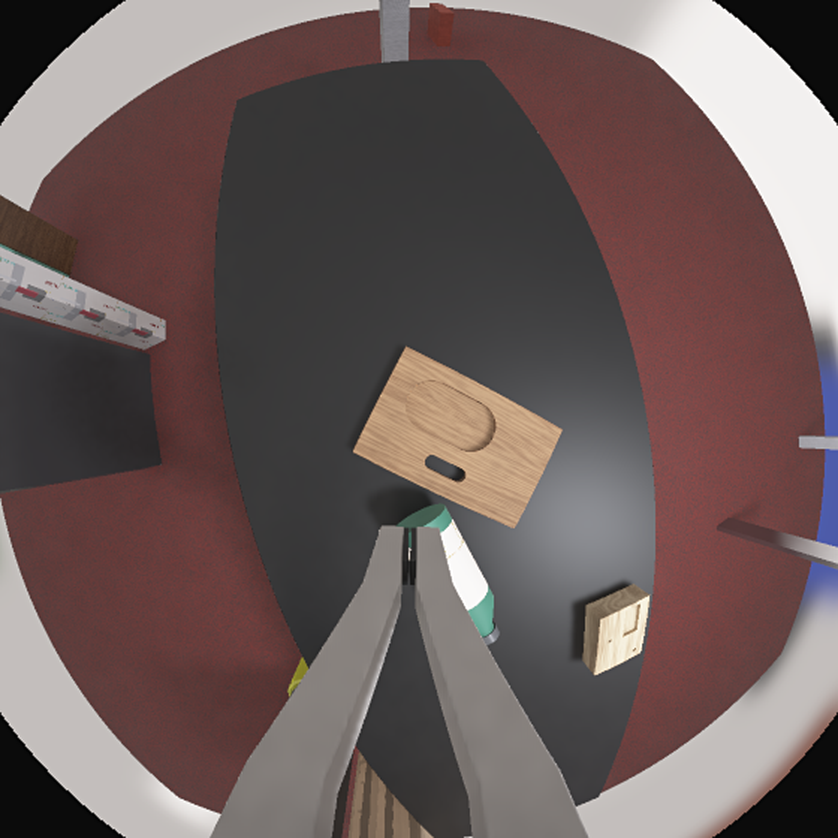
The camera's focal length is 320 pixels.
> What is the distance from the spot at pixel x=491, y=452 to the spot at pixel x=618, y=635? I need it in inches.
12.7
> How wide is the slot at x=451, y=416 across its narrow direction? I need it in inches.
2.1
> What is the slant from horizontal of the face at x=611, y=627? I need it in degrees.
0
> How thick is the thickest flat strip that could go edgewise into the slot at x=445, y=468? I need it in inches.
0.6
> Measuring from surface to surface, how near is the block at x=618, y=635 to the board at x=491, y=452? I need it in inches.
7.1
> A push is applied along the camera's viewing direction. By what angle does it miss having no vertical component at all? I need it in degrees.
88
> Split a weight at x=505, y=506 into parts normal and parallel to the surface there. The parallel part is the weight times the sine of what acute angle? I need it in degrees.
0
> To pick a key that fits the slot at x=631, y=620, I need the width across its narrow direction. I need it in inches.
1.0
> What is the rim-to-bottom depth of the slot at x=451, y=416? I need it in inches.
0.3
